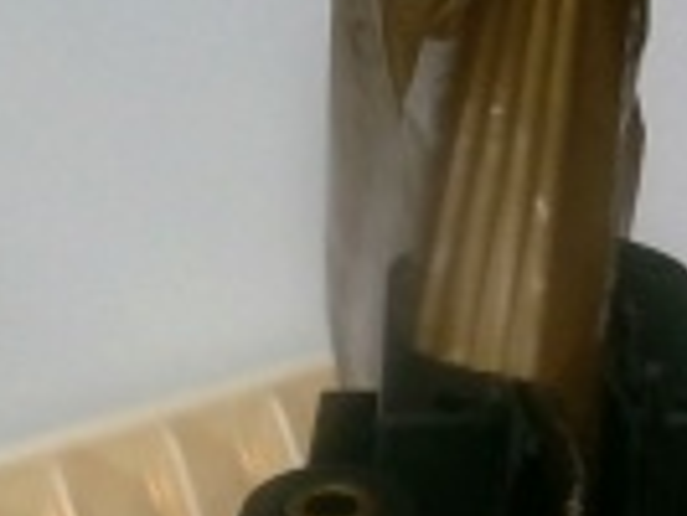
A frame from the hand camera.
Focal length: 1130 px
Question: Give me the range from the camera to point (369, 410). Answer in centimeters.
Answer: 9.0 centimeters.

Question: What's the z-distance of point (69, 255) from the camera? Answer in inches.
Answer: 13.4 inches.

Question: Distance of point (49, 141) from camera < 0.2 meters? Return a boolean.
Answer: False

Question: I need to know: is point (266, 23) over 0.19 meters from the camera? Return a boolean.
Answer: True

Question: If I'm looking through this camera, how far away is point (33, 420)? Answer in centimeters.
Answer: 31.7 centimeters.

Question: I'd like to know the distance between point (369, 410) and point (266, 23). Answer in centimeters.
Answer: 31.5 centimeters.

